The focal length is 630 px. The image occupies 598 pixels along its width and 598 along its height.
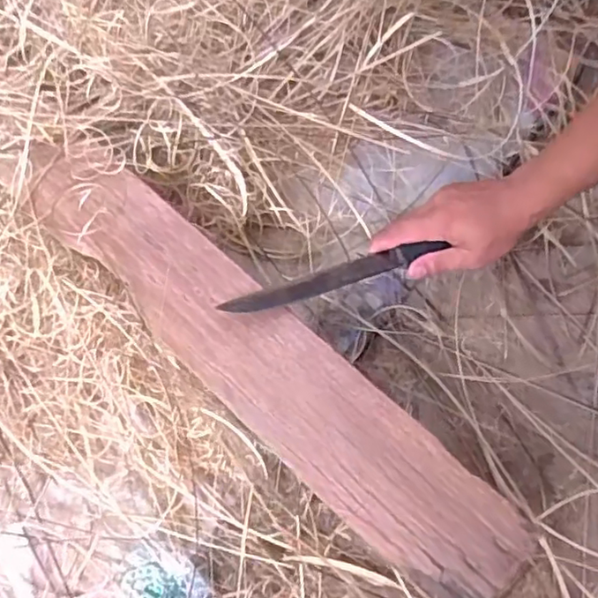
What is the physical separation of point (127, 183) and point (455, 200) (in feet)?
1.098

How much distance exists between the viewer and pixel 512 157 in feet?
2.211

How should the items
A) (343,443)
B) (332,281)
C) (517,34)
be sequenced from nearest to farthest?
(343,443) < (332,281) < (517,34)

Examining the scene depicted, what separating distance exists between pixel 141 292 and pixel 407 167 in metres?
0.317

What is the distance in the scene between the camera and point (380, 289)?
674 mm

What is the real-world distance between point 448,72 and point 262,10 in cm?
21.7

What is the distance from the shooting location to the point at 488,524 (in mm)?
524

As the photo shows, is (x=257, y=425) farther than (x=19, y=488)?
No

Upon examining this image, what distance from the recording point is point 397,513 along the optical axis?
534mm

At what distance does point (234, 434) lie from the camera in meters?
0.649

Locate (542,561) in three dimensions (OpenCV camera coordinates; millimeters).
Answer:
(224, 241, 590)

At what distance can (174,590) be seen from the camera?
633 millimetres

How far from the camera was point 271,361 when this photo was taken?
586 millimetres

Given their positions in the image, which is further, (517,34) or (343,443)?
(517,34)

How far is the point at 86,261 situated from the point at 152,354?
0.408 feet

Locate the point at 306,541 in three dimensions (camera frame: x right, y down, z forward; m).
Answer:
(0.007, 0.237, 0.626)

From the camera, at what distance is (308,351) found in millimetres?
583

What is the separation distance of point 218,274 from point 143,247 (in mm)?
88

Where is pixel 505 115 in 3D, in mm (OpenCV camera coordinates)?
(228, -202, 688)

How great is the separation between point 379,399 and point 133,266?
10.90 inches

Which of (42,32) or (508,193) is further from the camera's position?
(42,32)

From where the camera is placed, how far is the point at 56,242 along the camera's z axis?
0.672 metres

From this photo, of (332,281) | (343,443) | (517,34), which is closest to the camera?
(343,443)
